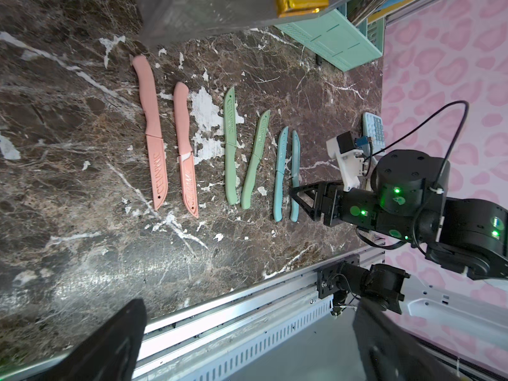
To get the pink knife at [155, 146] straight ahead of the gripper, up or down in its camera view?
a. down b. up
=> b. up
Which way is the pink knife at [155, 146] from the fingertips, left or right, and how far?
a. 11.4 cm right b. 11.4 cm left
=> b. 11.4 cm left
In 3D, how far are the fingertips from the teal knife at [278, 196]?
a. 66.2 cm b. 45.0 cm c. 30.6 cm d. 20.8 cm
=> c. 30.6 cm
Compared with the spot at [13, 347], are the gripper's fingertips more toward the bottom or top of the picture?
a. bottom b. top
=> b. top
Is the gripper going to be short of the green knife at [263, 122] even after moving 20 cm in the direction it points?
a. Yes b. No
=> a. Yes
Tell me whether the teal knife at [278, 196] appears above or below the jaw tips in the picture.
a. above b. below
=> a. above
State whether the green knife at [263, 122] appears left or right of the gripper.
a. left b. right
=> b. right
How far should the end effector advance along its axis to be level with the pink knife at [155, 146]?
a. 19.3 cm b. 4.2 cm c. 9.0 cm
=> a. 19.3 cm
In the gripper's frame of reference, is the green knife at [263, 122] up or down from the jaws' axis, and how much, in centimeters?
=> 1.9 cm up
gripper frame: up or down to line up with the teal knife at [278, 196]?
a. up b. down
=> b. down
